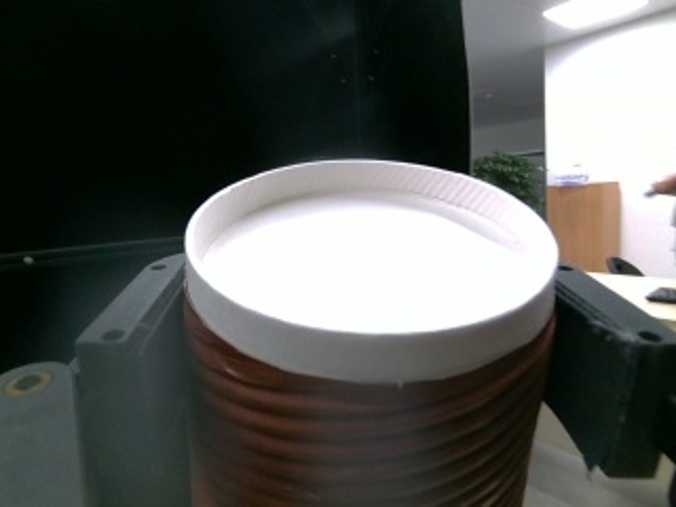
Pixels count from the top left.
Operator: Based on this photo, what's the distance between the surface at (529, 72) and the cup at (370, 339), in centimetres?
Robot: Somewhere around 520.6 centimetres.
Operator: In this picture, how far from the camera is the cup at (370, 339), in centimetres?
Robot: Somewhere near 6.1 centimetres.
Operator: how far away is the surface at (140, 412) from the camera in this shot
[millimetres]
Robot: It's roughly 66 millimetres from the lens.
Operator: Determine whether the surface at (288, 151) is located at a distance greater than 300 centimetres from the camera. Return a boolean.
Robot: false
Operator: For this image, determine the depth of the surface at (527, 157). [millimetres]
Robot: About 4746 millimetres.
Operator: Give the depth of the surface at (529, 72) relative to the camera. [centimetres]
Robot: Close to 458.1 centimetres.
